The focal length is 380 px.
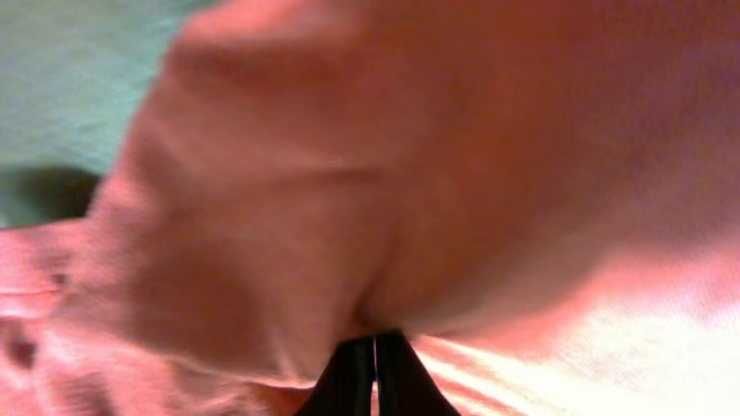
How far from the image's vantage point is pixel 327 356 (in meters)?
0.097

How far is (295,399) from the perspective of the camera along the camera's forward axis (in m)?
0.116

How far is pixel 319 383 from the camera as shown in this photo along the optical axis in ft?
0.212
